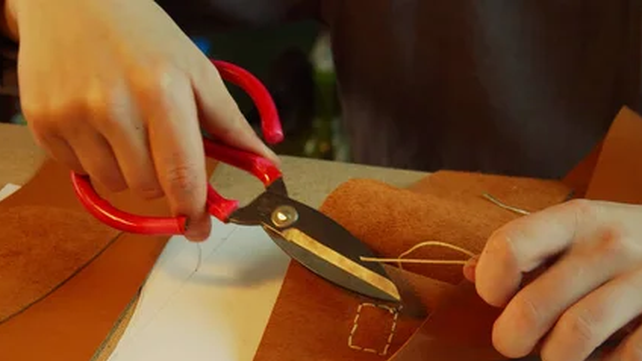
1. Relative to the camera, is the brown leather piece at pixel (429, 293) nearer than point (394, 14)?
yes
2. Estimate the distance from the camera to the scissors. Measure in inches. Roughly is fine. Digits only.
24
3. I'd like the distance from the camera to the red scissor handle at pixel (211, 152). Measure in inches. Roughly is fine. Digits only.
26
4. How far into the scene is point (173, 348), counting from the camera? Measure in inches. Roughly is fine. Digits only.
24
